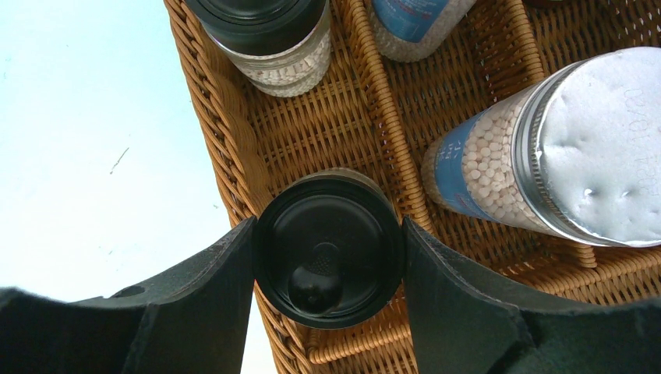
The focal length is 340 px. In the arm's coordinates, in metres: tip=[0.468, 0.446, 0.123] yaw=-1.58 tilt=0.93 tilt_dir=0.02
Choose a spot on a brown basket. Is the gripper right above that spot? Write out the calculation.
Brown basket: pixel (363, 124)
Going straight down, the gripper lands at: (329, 225)
Offset right in the image ≈ 0.020 m
Offset up in the image ≈ 0.066 m
Image right, in the arm's axes = (cos(yaw), sin(yaw)) = (cos(-1.58), sin(-1.58)) = (-0.009, -1.000)
Image up, in the arm's axes = (-sin(yaw), cos(yaw)) = (1.000, -0.009)
Move = offset right · image right + offset up · image up = 0.020 · (-0.009, -1.000) + 0.066 · (1.000, -0.009) = (0.066, -0.021) m
New position = tip + move = (0.468, 0.446) + (0.066, -0.021) = (0.534, 0.425) m
Length of the move = √(0.066² + (-0.021)²) = 0.069 m
Lined up (within 0.02 m)? 0.069 ≥ 0.02, so no
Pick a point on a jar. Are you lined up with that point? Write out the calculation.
Jar: pixel (545, 167)
Going straight down, the gripper lands at: (329, 225)
Offset right in the image ≈ 0.065 m
Offset up in the image ≈ 0.021 m
Image right, in the arm's axes = (cos(yaw), sin(yaw)) = (cos(-1.58), sin(-1.58)) = (-0.009, -1.000)
Image up, in the arm's axes = (-sin(yaw), cos(yaw)) = (1.000, -0.009)
Move = offset right · image right + offset up · image up = 0.065 · (-0.009, -1.000) + 0.021 · (1.000, -0.009) = (0.020, -0.065) m
New position = tip + move = (0.468, 0.446) + (0.020, -0.065) = (0.488, 0.381) m
Length of the move = √(0.020² + (-0.065)²) = 0.068 m
Lined up (within 0.02 m)? 0.068 ≥ 0.02, so no
